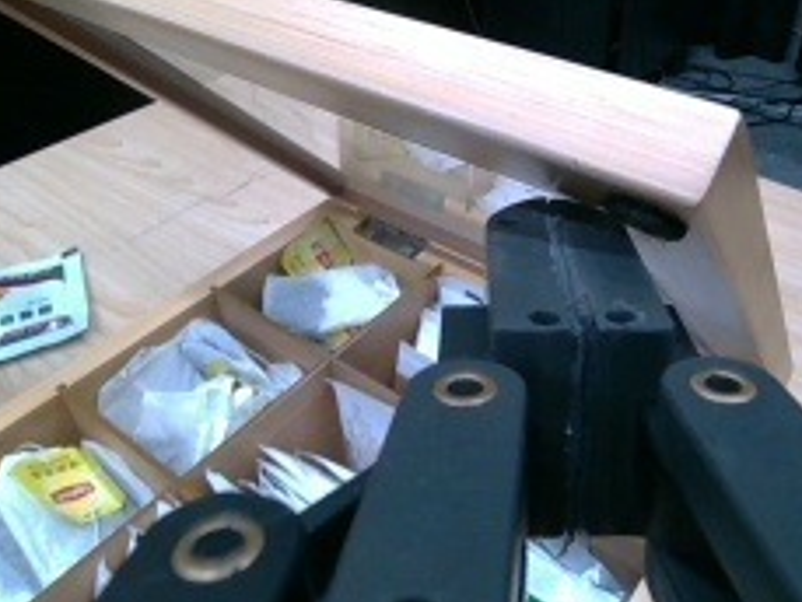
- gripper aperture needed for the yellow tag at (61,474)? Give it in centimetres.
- around 2.0 centimeters
